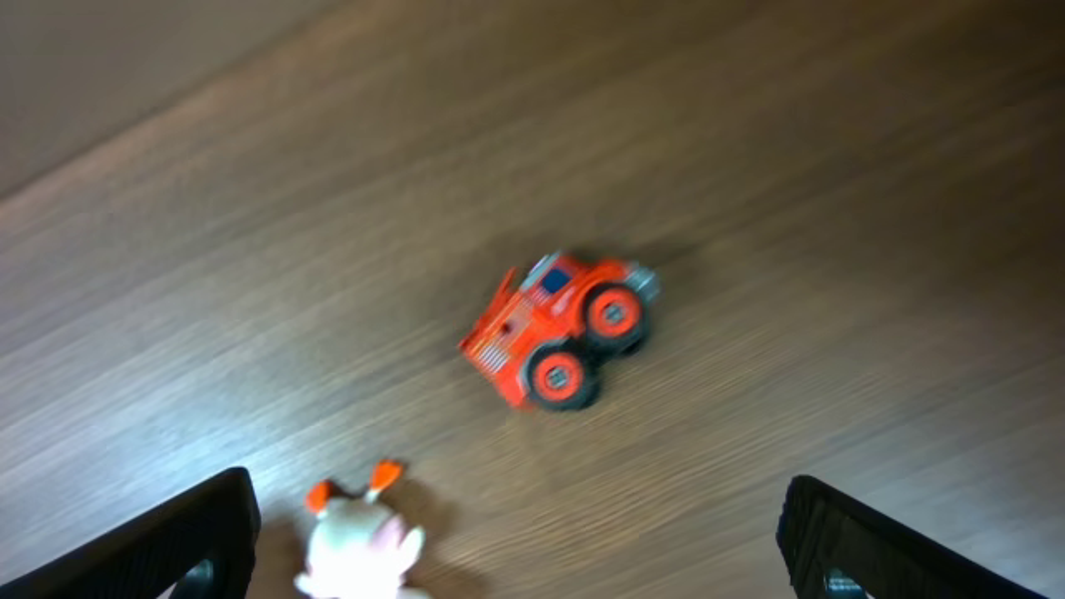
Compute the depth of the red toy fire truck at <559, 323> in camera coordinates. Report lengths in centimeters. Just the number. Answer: 28.6
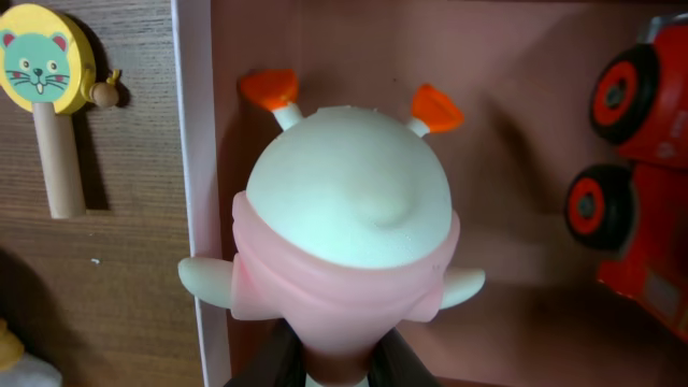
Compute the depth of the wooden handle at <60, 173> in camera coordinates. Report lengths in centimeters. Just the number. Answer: 17.4
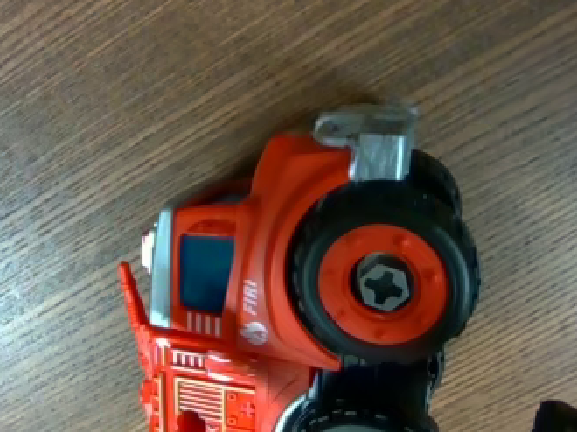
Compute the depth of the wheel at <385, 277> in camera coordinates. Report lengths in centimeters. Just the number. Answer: 9.8
